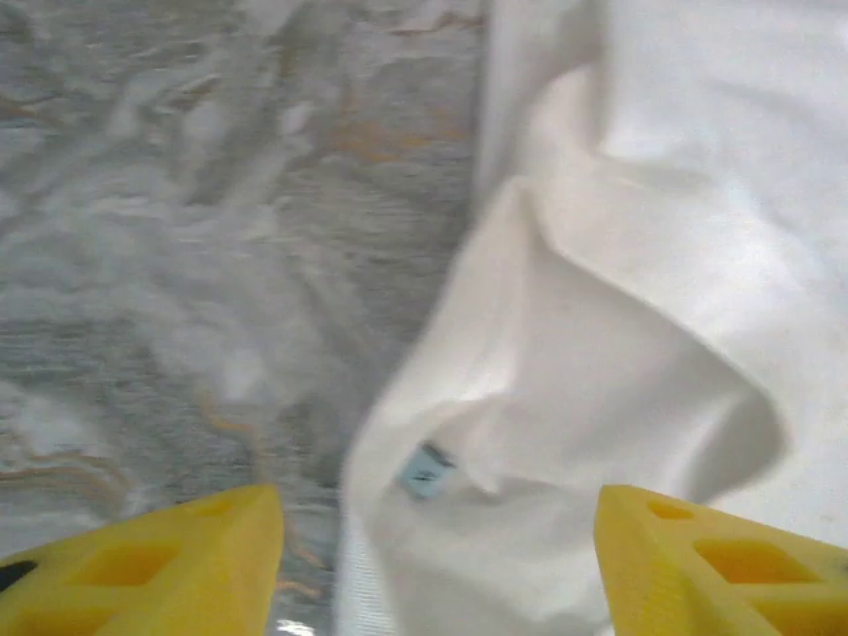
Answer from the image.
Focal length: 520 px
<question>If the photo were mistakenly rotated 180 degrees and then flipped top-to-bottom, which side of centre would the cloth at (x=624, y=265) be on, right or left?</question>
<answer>left</answer>
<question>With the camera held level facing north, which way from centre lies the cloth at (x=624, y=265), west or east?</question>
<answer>east</answer>
